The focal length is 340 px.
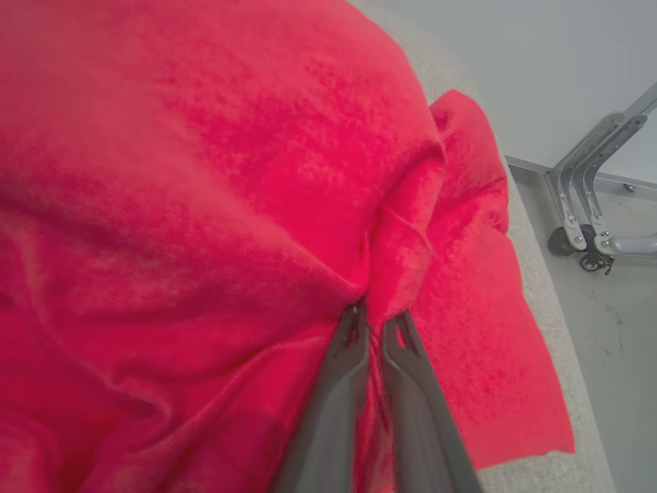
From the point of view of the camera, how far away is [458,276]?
0.398 ft

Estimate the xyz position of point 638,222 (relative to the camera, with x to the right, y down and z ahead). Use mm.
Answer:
(836, -69, 819)

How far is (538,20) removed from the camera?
1.657ft

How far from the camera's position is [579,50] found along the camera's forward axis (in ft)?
1.75

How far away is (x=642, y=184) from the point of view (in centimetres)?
79.9

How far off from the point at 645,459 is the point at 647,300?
0.36m

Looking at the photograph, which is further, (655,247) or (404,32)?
(655,247)

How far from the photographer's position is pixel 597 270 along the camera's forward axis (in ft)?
2.30

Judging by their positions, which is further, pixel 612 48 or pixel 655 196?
pixel 655 196

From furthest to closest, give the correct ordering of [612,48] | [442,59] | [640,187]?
[640,187] → [612,48] → [442,59]

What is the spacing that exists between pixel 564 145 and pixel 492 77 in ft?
0.82

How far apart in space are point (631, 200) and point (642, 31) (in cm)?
54.5

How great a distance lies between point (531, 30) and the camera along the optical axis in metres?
0.52

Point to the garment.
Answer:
[204, 171]

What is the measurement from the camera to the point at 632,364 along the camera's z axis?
0.59m

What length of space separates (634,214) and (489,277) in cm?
105.2

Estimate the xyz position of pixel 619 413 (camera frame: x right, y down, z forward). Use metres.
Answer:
(0.530, 0.304, 0.532)

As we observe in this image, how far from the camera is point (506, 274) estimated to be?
12.6 cm
